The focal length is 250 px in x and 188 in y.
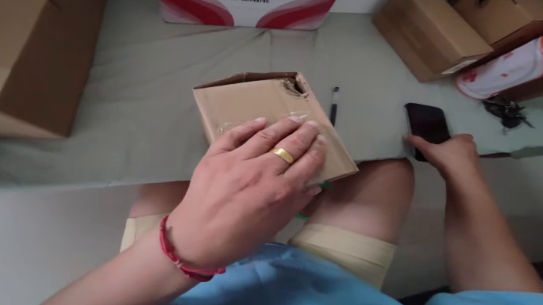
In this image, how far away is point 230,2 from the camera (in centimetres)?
41.7

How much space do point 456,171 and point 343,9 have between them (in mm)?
543

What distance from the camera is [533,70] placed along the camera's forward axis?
0.456 metres

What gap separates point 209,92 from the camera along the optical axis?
22.2cm

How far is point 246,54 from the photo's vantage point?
0.475 meters

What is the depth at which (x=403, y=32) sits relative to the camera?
21.34 inches

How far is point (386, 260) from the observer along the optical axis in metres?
0.498

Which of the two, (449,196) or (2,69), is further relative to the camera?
(449,196)

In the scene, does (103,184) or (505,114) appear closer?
(103,184)

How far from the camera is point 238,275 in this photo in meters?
0.348

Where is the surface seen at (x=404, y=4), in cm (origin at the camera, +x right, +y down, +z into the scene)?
(28.7, -42.0, 49.9)

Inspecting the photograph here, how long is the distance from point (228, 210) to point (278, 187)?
39mm

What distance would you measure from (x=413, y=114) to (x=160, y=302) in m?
0.552

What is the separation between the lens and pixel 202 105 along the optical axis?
217mm

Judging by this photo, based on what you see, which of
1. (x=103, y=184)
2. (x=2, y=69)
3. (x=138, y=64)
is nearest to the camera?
(x=2, y=69)

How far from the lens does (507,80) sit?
19.62 inches

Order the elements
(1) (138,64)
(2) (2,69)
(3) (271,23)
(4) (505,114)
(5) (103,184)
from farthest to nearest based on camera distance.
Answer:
1. (4) (505,114)
2. (3) (271,23)
3. (1) (138,64)
4. (5) (103,184)
5. (2) (2,69)

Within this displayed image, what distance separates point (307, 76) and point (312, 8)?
17.8 cm

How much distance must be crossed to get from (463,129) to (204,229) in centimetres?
59.3

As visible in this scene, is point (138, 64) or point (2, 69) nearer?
point (2, 69)

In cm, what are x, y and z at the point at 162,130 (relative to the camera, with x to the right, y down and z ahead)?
(-18.0, -4.9, 40.4)

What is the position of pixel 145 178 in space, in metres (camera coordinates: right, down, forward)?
(-0.193, 0.051, 0.387)

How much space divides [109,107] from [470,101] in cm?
73.6
